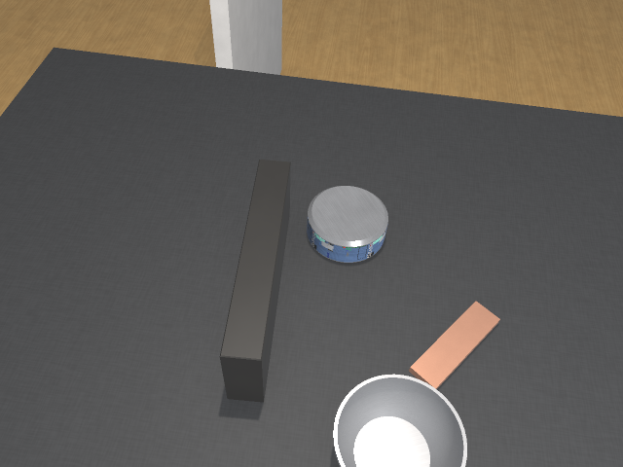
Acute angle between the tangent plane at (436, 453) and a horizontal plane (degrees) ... 52
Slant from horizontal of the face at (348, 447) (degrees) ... 54
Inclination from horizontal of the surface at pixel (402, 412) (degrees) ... 51
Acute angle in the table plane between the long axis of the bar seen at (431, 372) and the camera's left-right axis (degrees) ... 45
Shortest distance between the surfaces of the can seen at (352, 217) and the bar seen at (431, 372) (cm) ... 11
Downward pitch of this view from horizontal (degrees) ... 51
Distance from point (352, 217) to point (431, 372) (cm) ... 17
